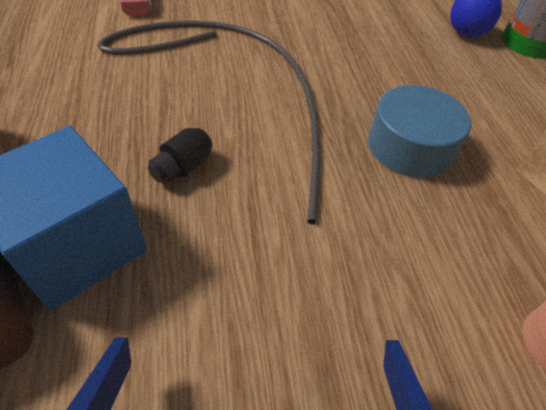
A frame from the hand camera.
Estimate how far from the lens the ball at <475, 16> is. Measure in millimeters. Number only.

345

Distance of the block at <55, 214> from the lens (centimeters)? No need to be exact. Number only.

17

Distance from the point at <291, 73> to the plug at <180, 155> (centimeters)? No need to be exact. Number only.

13

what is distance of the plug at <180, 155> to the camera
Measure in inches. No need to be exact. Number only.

9

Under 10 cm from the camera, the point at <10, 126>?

no

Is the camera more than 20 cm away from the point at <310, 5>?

yes

